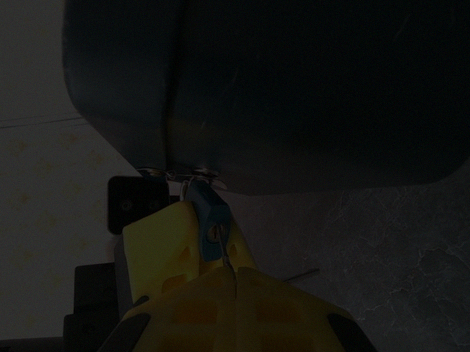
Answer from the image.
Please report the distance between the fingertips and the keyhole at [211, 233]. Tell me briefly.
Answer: Something like 0.9 in.
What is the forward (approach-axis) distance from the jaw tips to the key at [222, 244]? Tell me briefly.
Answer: Approx. 0.7 in.
